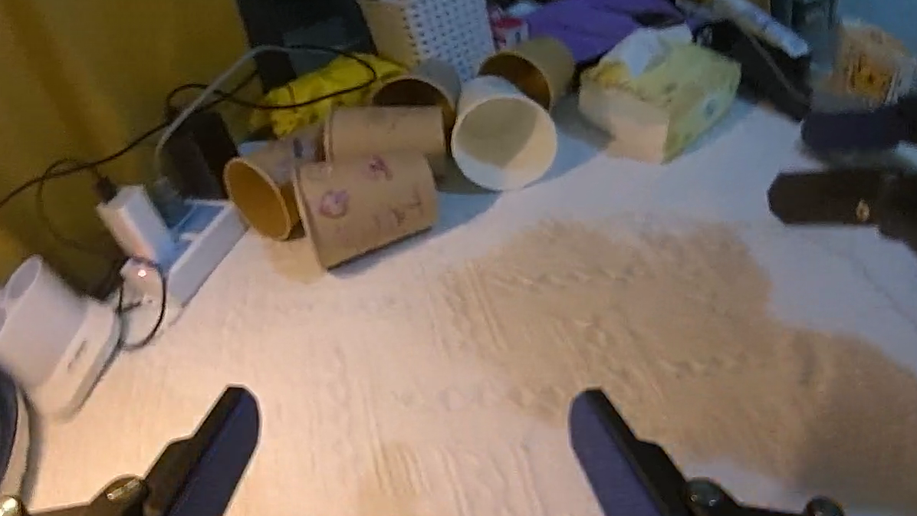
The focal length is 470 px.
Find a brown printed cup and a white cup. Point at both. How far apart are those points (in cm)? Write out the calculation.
Brown printed cup: pixel (369, 211), depth: about 28.6 cm
White cup: pixel (503, 131), depth: about 32.0 cm
Offset across the image: about 11.1 cm
Depth offset = 32.0 - 28.6 = 3.4 cm
Total distance = sqrt(offset across the image^2 + depth offset^2) = sqrt(11.1^2 + 3.4^2) = 11.6 cm
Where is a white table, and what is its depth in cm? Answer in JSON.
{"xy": [415, 361], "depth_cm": 25.3}
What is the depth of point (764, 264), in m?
0.234
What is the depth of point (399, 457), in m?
0.215
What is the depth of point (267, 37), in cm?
41.7
